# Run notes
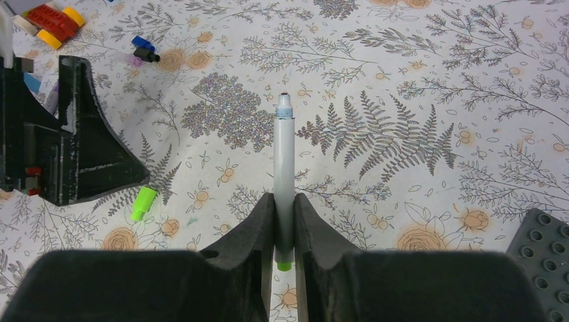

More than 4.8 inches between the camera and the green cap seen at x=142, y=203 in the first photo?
Yes
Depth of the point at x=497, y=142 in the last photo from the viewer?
10.9 inches
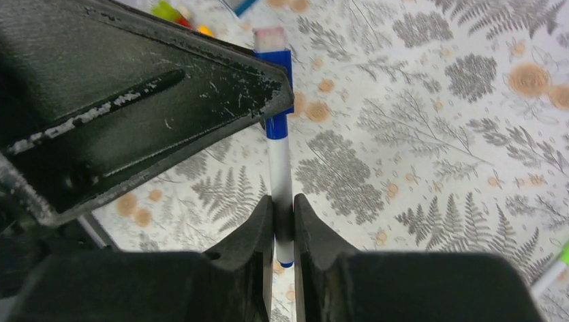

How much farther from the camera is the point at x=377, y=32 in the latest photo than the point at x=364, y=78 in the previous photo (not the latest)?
3.0 inches
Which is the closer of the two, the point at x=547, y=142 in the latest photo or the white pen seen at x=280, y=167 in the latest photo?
The white pen seen at x=280, y=167 in the latest photo
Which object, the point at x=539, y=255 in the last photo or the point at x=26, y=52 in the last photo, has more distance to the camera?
The point at x=539, y=255 in the last photo
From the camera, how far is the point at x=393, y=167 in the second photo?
14.4 inches
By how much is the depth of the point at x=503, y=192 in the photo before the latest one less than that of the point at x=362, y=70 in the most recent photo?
5.6 inches
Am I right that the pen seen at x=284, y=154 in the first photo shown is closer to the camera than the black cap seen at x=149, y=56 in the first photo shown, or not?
Yes
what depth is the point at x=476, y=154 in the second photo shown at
13.5 inches
